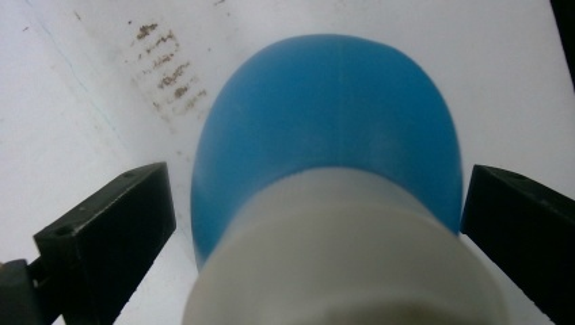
How much distance separates the camera from the point at <120, 159> (cm)? No need to be exact. About 22 centimeters.
How far from the point at <126, 73> is the point at <115, 42> (cm)? No need to be exact. About 2 centimeters.
How far back from the lens is the point at <347, 15> (cm)? No need to be exact. About 19 centimeters.
Along the viewing direction, how far away is the point at <315, 26> (cm)? No need to be exact. About 19 centimeters.
Depth reading at the point at <456, 163> (cm)? No need to be exact. About 21 centimeters.
How far is the point at <115, 42> from where the picture was taken (cm)? No need to be exact. About 20 centimeters.
Checking: how far is the point at <120, 159> from the point at <347, 15> (cm)? No need to be exact. About 19 centimeters.
